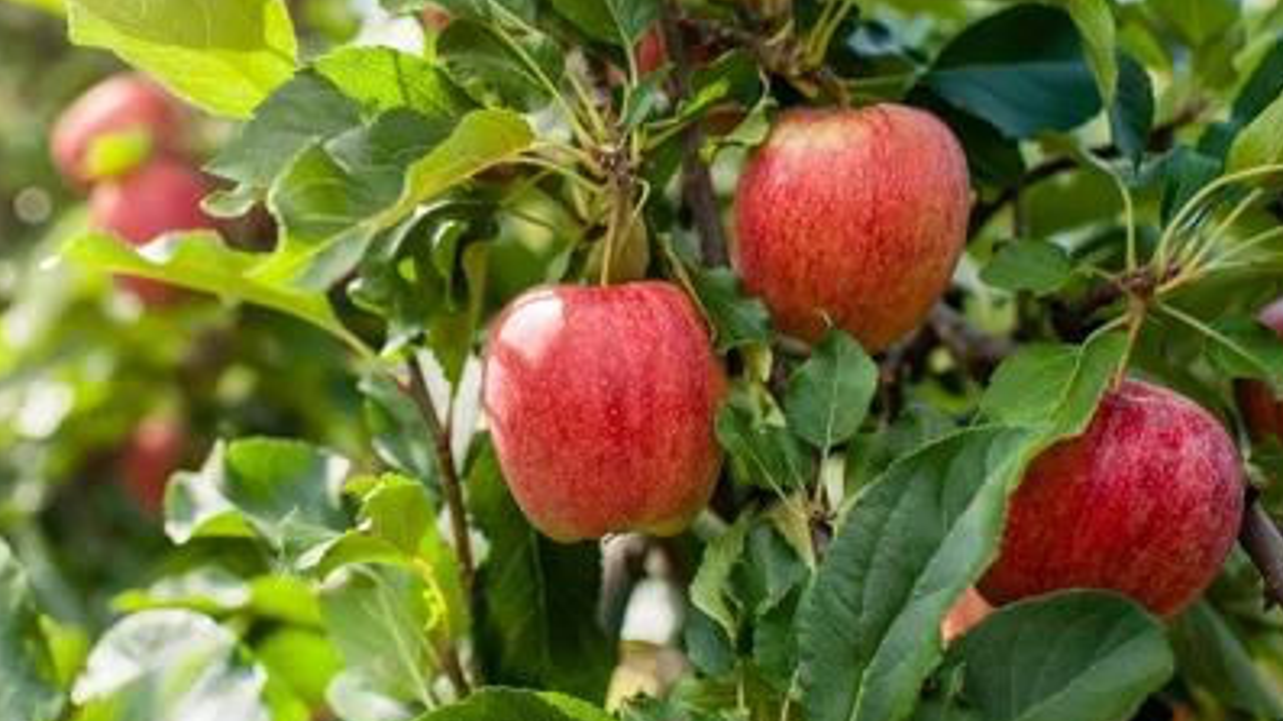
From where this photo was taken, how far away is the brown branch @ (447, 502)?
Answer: Around 0.804 meters.
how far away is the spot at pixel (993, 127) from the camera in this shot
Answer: Around 0.836 meters.
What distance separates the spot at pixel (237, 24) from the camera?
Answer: Around 0.751 meters.
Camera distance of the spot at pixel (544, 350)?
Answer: Around 0.707 meters.
